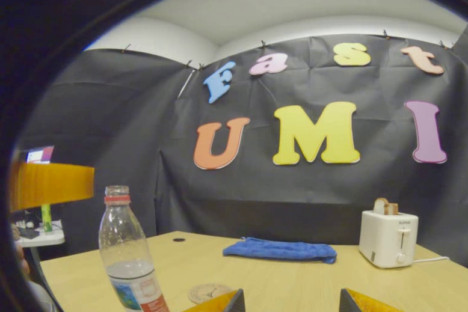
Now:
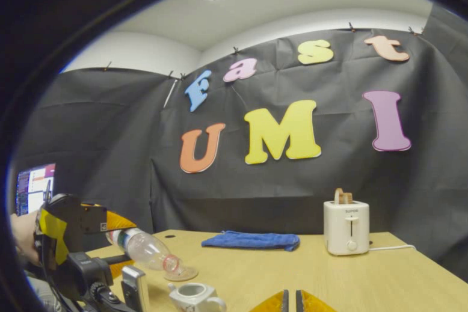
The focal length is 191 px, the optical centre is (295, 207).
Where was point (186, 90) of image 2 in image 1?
[205, 80]
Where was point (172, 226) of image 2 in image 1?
[179, 228]
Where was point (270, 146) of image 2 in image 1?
[303, 147]
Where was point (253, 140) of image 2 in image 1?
[284, 138]
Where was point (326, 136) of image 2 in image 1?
[365, 141]
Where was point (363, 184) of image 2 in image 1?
[400, 195]
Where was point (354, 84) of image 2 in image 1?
[392, 91]
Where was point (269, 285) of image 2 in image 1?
[333, 306]
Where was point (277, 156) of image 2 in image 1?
[310, 158]
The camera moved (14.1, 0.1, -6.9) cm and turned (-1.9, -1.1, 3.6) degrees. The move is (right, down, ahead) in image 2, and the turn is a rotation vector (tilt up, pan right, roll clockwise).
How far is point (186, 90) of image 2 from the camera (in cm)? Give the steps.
In image 1: (205, 80)
Lens distortion: too large to triangulate
Depth ≈ 103.2 cm
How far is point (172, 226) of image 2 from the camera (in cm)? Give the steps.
In image 1: (179, 228)
Lens distortion: too large to triangulate
Depth ≈ 98.3 cm
